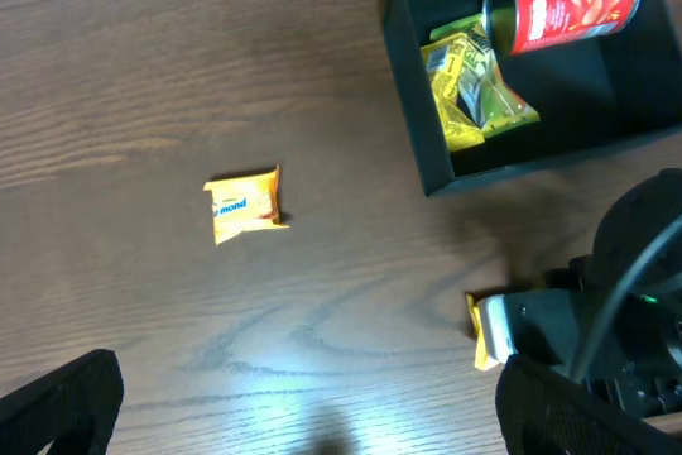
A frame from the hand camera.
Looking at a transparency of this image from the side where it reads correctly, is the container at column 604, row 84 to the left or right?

Right

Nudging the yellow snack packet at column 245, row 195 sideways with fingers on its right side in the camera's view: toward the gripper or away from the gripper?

Away from the gripper

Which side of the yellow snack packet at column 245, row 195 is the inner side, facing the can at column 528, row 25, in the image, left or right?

Right

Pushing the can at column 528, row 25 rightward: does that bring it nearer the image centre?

No

